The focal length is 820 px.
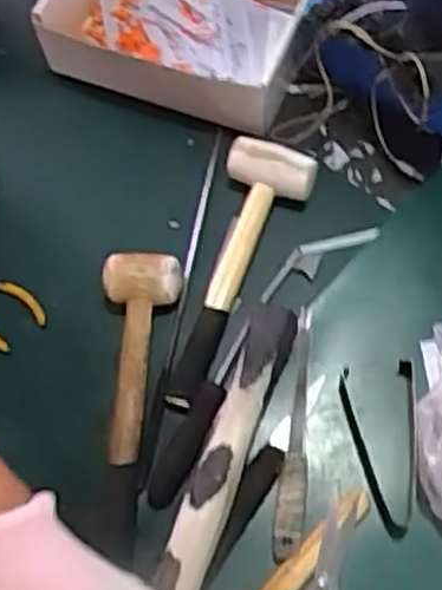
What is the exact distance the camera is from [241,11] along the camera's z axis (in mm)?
887

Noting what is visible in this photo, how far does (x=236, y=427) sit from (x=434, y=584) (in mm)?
202

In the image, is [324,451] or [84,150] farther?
[84,150]

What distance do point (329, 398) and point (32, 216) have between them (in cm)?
34.3

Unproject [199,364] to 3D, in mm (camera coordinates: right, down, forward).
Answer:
(-17, 59, 733)

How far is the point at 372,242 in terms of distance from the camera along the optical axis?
0.780m

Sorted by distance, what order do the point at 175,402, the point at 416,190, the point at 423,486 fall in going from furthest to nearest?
1. the point at 416,190
2. the point at 175,402
3. the point at 423,486

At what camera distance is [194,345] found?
740 millimetres

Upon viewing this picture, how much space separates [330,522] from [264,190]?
309mm

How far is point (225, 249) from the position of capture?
0.773 metres

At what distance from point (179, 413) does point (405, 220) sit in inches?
11.25

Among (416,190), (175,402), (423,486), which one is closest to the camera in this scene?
(423,486)

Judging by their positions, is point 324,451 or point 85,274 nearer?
point 324,451

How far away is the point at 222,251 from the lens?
2.536 feet

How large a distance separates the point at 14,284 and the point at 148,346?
0.482 ft

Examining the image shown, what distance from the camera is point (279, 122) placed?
0.832 m

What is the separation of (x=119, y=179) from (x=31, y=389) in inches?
8.73

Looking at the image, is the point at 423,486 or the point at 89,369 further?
the point at 89,369

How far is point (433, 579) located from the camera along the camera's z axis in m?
0.656

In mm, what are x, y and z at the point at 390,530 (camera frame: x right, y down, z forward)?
(137, 188, 658)

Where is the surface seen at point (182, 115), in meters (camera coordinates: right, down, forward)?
(-0.039, -0.188, 0.851)

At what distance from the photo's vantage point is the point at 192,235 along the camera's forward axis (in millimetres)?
811

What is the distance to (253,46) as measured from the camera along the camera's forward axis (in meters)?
0.888
